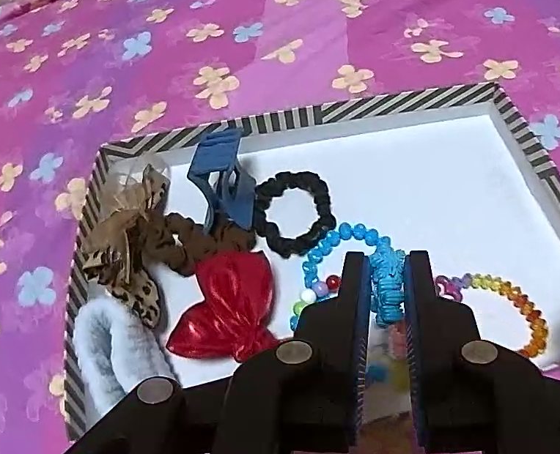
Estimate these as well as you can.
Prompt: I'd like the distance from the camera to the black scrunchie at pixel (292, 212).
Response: 32.0 cm

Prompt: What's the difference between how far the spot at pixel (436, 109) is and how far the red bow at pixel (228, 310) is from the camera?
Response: 7.6 cm

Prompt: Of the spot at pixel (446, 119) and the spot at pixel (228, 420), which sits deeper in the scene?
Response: the spot at pixel (446, 119)

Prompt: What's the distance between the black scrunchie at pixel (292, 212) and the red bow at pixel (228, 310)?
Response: 9.2 cm

